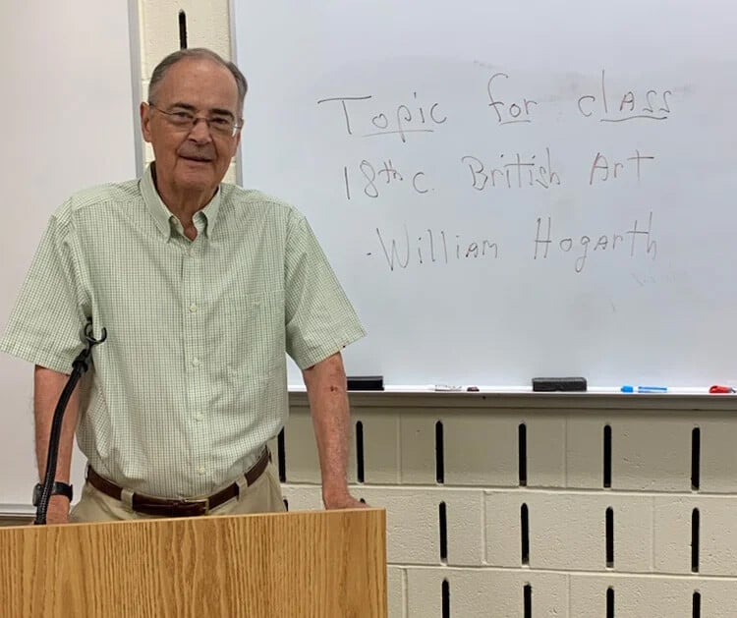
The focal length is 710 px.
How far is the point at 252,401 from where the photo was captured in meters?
1.33

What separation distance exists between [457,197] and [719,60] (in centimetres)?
65

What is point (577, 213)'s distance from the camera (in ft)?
5.44

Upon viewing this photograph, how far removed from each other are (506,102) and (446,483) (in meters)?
0.93

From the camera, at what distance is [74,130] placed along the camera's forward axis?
178 centimetres

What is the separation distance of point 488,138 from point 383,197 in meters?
0.28

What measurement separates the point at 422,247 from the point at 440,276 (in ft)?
0.28

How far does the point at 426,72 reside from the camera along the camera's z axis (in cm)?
167

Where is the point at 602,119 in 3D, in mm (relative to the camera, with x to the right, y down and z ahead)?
(538, -436, 1629)

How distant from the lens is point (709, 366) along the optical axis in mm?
1645

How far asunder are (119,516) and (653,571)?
1.25 meters

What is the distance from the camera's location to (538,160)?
5.44 ft

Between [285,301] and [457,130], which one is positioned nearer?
[285,301]

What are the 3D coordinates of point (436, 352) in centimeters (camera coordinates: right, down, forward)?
(17, 11, 173)

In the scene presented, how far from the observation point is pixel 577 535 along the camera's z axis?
173cm

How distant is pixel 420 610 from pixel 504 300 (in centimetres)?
82

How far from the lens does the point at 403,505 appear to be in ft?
5.82

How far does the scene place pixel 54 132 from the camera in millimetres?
1785

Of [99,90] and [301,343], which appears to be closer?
[301,343]

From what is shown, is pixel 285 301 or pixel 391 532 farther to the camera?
pixel 391 532

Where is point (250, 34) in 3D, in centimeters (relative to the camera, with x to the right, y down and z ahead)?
(-29, -67, 173)
